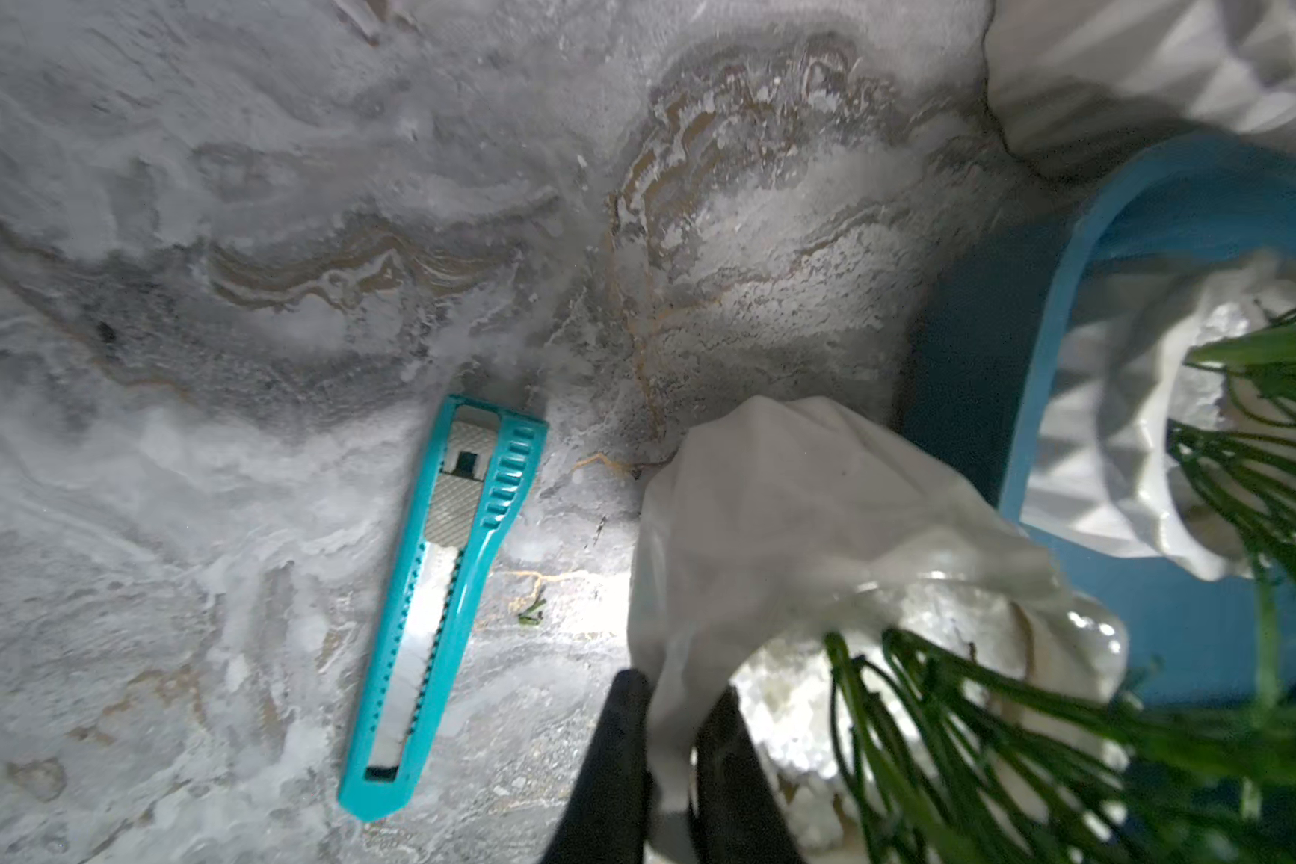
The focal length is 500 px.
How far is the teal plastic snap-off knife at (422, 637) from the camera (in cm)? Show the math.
True span ≈ 14.1 cm
Opposite edges: (363, 821), (498, 406)
Apparent span = √((498 − 363)² + (821 − 406)²) = 436 px
Depth = focal length × true span ÷ apparent span = 500 × 14.1 ÷ 436 = 16.2 cm
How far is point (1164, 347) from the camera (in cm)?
12.5
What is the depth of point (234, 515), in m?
0.154
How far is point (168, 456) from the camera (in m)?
0.148
